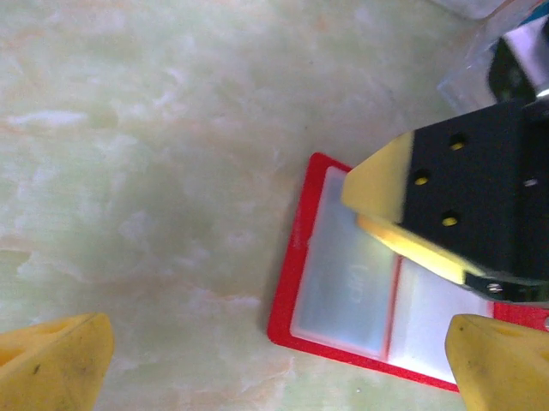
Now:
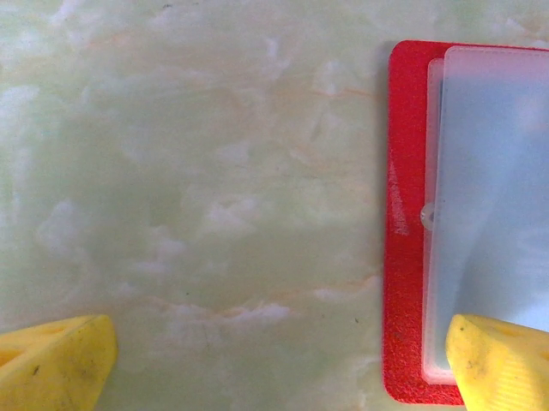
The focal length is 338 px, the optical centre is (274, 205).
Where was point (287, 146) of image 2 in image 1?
[274, 210]
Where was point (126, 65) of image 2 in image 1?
[194, 141]
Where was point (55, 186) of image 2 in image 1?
[137, 200]
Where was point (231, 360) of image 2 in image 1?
[223, 326]
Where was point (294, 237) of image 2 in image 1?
[270, 261]
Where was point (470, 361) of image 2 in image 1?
on the gripper
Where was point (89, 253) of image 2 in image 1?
[150, 246]
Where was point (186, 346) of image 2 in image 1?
[199, 313]
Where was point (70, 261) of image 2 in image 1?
[137, 249]
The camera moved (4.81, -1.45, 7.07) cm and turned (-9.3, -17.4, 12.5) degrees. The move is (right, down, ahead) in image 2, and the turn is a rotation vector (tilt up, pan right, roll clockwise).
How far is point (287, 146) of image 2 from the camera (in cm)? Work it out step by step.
Match in image 1: (274, 210)
Lens distortion: small
Without the rotation = (274, 210) rotated by (9.3, 17.4, -12.5) degrees = (375, 142)
Shift in x = 375 - 287 = 88 px
Pixels from centre = 375 - 274 = 101 px
Depth = (focal length × move right - pixels from centre × move ahead) / shift = (338 × 4.81 - 101 × 7.07) / 88 = (1625.78 - 714.07) / 88 = 911.71 / 88 = 10.4 cm
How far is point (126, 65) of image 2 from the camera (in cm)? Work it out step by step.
Match in image 1: (194, 141)
Lens distortion: small
Without the rotation = (194, 141) rotated by (9.3, 17.4, -12.5) degrees = (278, 93)
Shift in x = 278 - 126 = 152 px
Pixels from centre = 278 - 274 = 4 px
Depth = (focal length × move right - pixels from centre × move ahead) / shift = (338 × 4.81 - 4 × 7.07) / 152 = (1625.78 - 28.28) / 152 = 1597.5 / 152 = 10.5 cm
